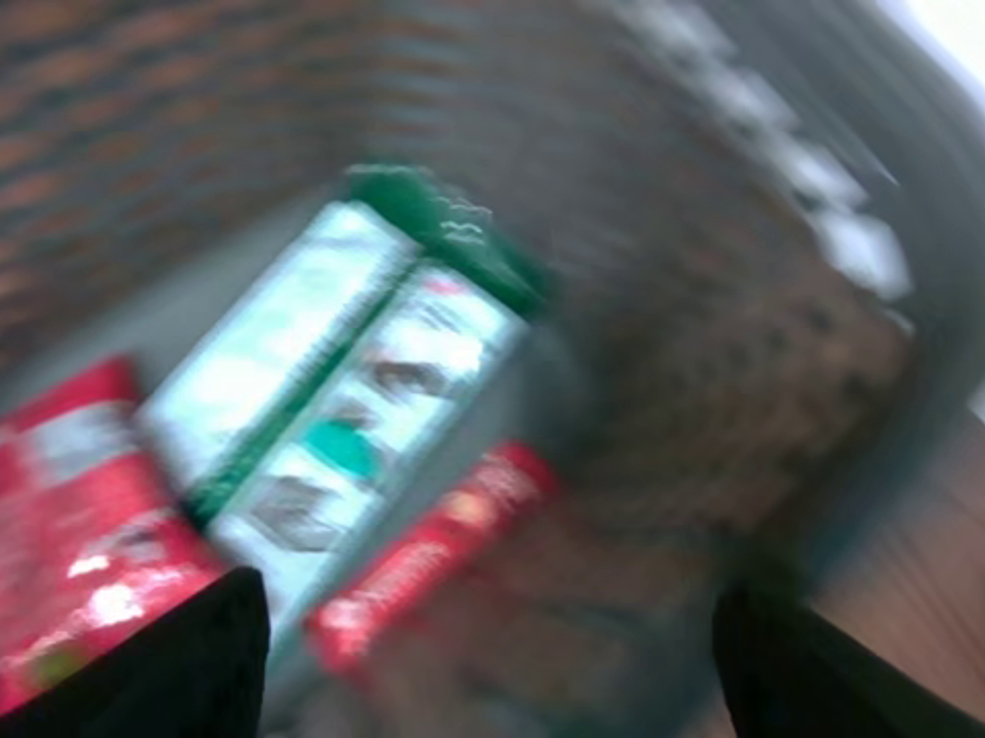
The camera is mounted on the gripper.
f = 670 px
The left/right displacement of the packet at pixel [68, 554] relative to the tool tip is nineteen centimetres left.
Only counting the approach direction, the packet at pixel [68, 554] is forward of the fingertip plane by sixteen centimetres.
